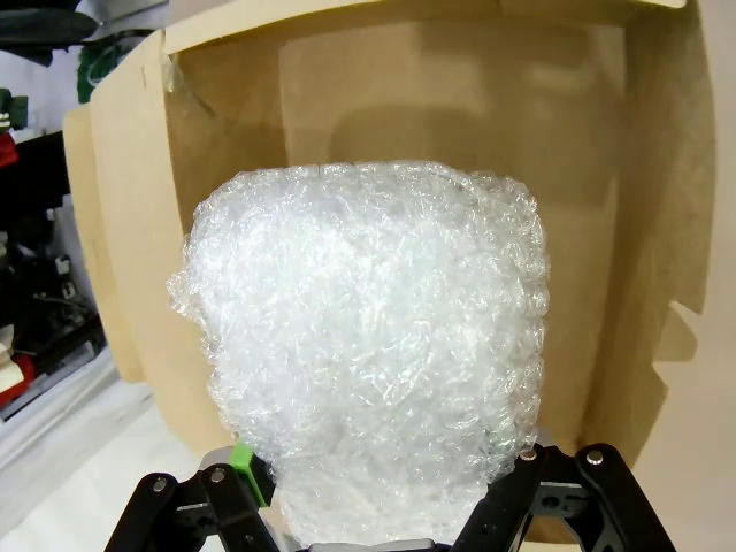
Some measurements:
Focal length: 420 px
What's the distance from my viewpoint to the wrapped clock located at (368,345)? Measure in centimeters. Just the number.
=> 8.6
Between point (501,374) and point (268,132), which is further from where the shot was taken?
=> point (268,132)
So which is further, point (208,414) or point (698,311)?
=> point (208,414)
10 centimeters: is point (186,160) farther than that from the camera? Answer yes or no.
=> yes
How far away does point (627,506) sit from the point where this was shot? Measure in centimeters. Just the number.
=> 7.2
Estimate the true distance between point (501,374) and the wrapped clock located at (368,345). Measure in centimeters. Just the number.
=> 3.1
